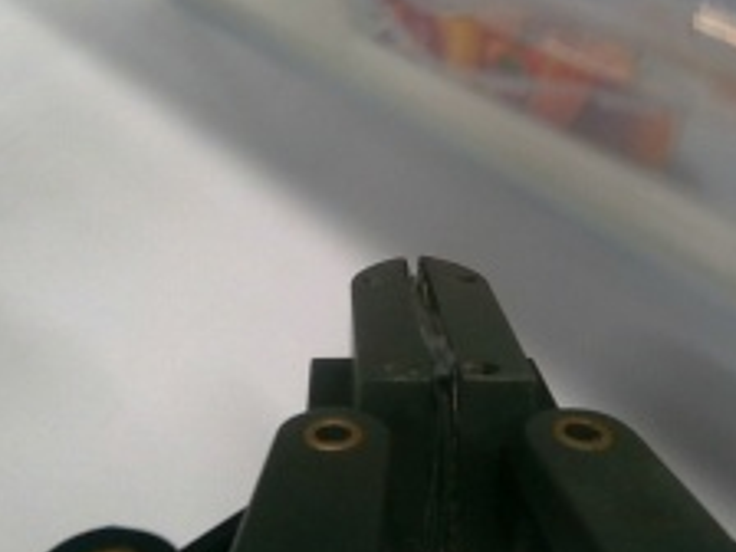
- camera depth of the container at pixel (708, 67): 0.219 m
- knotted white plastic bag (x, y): no knotted white plastic bag in this image
- the spot at (514, 349) range from camera: 0.085 m
